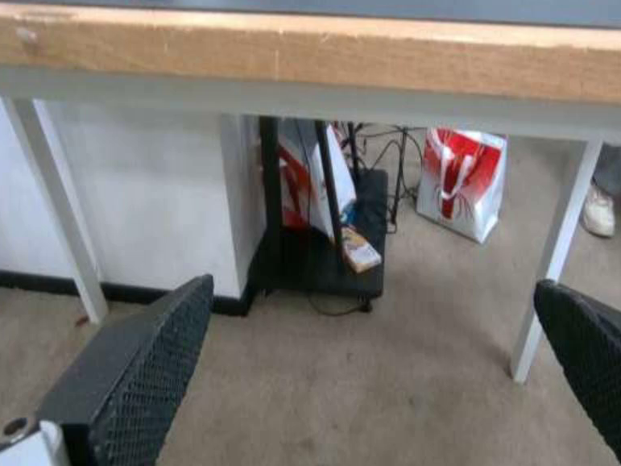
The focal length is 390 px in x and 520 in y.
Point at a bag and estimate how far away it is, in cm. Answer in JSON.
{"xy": [465, 161], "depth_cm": 139.9}
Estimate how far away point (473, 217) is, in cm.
144.6
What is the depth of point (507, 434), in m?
0.935
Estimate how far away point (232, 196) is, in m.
1.062
